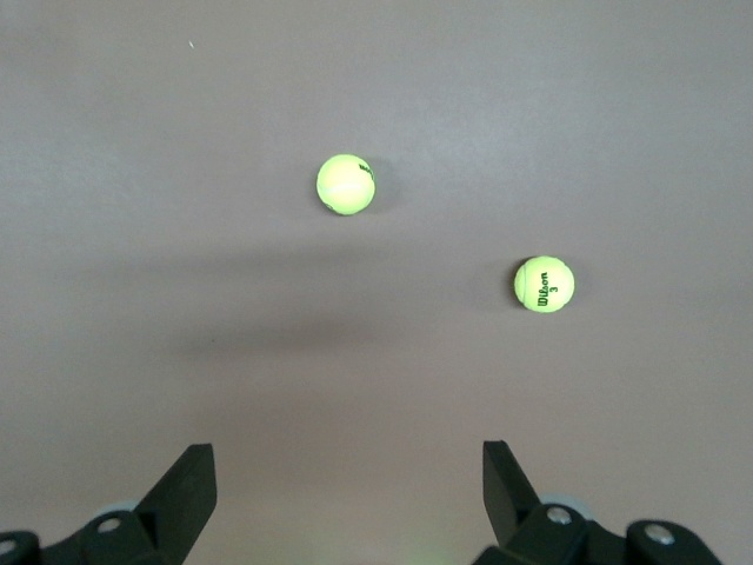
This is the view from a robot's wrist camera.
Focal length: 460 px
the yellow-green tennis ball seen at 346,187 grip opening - 6.5 cm
